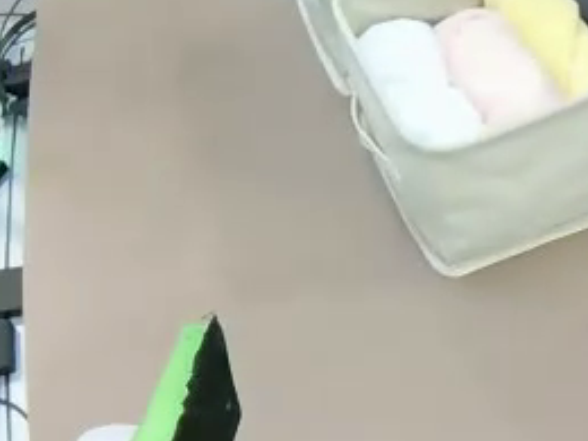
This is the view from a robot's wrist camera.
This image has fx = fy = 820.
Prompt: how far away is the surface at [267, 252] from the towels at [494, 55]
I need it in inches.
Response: 9.6

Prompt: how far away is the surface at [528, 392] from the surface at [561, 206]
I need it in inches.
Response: 5.6

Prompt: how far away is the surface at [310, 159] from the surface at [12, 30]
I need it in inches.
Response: 26.5

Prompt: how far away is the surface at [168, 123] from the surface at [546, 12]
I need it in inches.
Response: 14.9

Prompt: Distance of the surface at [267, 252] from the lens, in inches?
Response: 26.6

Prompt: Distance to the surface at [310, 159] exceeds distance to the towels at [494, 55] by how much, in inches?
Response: 3.9

